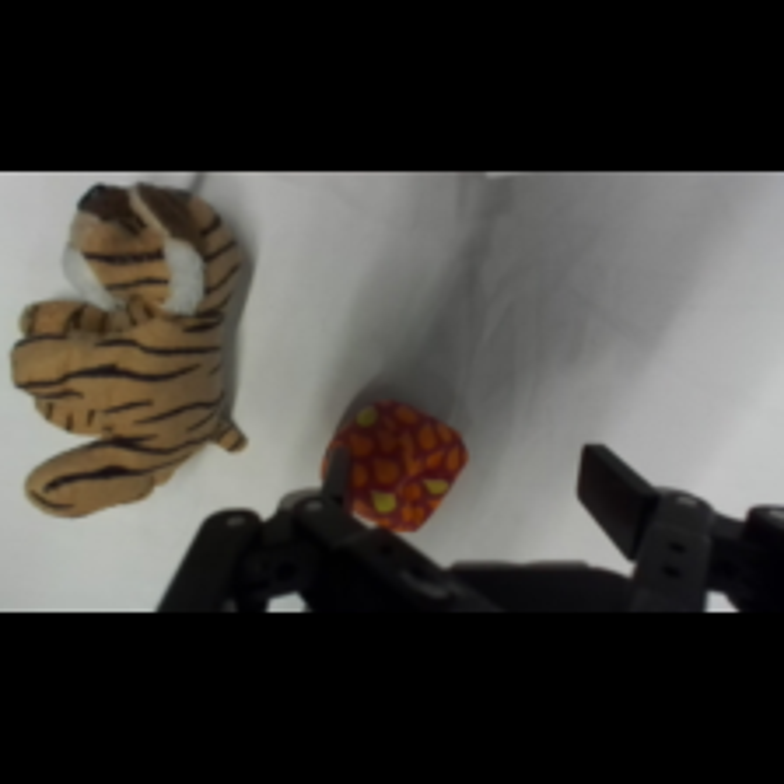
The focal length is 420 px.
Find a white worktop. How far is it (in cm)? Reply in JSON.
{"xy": [579, 299], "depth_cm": 21.9}
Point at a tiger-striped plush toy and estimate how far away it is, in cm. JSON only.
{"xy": [131, 376], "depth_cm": 16.4}
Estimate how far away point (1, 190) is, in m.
0.195
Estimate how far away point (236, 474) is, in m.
0.242
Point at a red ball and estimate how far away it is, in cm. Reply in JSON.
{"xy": [393, 463], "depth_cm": 18.3}
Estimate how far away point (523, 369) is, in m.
0.229
